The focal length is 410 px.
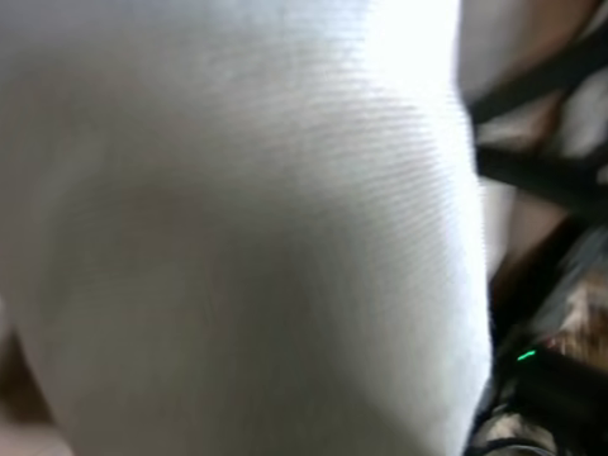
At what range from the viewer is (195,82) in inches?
2.64

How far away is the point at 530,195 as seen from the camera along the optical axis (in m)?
0.141

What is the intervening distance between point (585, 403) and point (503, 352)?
2.25 inches

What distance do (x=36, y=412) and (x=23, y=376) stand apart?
0.047 feet

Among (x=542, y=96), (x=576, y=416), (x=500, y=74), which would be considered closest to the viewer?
(x=542, y=96)

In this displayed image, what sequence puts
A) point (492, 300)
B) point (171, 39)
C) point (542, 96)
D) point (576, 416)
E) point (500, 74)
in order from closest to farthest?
point (171, 39), point (542, 96), point (500, 74), point (576, 416), point (492, 300)

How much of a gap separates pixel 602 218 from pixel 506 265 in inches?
8.38

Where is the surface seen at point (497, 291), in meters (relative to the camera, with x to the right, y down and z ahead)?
(0.152, 0.051, 0.331)

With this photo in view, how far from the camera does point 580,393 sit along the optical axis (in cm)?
28.0

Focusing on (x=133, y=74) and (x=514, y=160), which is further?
(x=514, y=160)

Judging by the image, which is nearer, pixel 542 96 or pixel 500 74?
pixel 542 96

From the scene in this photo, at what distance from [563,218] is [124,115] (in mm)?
399

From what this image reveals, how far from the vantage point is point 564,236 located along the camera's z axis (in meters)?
0.362

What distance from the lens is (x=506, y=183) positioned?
0.471 feet

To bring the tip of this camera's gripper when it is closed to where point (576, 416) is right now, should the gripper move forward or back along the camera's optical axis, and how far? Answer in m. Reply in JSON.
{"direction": "forward", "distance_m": 0.182}

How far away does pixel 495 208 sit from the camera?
0.293 metres

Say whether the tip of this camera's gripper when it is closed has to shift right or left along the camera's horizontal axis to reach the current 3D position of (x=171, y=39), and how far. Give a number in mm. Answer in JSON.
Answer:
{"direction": "left", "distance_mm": 17}

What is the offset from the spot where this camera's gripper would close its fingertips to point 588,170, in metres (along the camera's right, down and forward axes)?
(0.092, -0.052, 0.034)

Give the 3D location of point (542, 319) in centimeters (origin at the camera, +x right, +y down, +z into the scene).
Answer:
(18.7, 7.2, 33.0)

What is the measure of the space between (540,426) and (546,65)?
0.278 metres

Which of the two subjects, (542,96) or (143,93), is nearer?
(143,93)

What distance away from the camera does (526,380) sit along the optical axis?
0.989 feet

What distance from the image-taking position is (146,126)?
0.068 metres

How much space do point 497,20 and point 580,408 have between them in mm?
252

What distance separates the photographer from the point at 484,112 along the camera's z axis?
14.1 centimetres

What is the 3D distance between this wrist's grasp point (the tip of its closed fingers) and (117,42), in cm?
7.5

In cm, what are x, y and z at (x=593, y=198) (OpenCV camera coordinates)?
(8.8, -0.9, 12.8)
